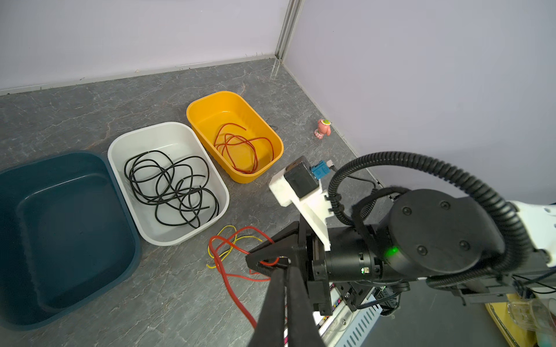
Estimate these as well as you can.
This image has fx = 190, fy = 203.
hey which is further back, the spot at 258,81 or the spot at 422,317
The spot at 258,81, it's more distant.
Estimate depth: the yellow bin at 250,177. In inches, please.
It's roughly 17.9 inches from the lens.
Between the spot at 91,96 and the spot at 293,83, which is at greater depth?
I think the spot at 293,83.
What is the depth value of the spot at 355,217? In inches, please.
Approximately 7.6 inches.
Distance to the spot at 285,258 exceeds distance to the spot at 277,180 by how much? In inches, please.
Something like 2.4 inches.
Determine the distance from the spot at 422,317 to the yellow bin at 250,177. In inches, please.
21.1 inches
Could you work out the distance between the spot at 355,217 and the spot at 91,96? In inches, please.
It comes to 25.9 inches.
